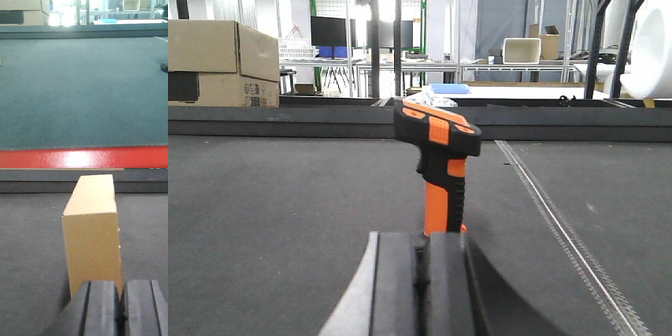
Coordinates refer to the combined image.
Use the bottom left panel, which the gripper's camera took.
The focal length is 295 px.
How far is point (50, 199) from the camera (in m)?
0.91
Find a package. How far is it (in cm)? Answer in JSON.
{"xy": [93, 238], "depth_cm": 28.9}
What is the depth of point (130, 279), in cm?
46.0
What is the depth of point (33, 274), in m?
0.47
